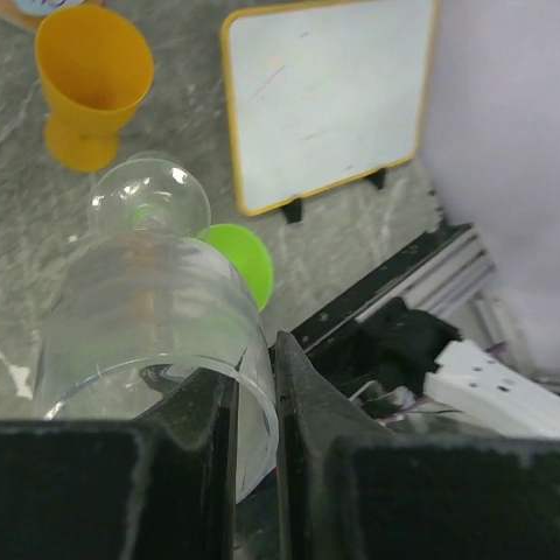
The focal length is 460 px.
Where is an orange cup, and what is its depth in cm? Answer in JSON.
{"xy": [96, 64], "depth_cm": 39.1}
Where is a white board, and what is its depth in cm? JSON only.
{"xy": [324, 78], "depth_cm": 50.6}
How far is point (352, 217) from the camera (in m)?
0.633
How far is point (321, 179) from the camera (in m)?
0.573
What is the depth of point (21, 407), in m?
0.446
